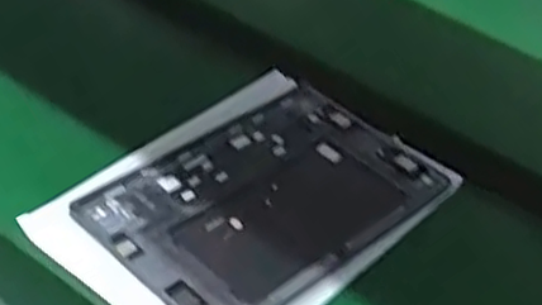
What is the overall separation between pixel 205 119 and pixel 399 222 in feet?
0.60

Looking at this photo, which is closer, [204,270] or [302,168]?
[204,270]

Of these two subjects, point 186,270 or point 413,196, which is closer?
point 186,270

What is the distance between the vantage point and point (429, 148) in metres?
0.72

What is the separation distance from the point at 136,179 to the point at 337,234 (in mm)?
158

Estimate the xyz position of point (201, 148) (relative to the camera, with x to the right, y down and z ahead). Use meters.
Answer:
(-0.055, -0.003, 0.691)

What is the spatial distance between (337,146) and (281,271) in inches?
6.32

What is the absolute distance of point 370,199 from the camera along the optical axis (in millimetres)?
667

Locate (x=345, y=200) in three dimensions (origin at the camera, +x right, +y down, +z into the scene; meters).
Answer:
(0.057, 0.037, 0.666)

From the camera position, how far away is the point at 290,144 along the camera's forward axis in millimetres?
717

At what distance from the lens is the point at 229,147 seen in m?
0.70

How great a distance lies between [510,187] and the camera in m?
0.69

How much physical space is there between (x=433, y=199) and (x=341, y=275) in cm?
12.1

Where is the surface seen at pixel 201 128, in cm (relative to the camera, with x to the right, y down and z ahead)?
(-5.7, -2.0, 71.0)

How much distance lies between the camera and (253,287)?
0.58 meters

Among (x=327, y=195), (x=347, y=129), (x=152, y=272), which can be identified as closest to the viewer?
(x=152, y=272)

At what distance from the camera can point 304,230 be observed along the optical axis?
2.082 feet

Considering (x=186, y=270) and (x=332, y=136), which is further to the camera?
(x=332, y=136)

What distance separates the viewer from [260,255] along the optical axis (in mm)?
611

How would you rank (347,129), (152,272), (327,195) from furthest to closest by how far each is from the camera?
(347,129), (327,195), (152,272)

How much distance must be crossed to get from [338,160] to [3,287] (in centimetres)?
28.4

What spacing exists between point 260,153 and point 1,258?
21.9 cm

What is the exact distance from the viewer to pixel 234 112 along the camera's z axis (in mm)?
731
